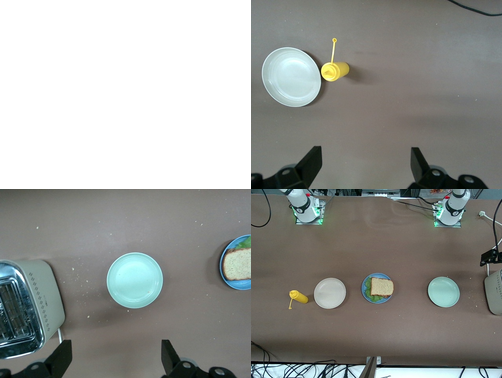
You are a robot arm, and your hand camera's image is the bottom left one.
[request] Moving forward 50 cm along where it's aimed, does the hand stay short of the toaster at column 23, row 307? Reply YES or NO.
[reply] NO
[request] left/right distance from the fingertips to the toaster at column 23, row 307
Answer in a sentence.
[reply] The side-to-side move that centers the gripper on the toaster at column 23, row 307 is 24.6 cm left.
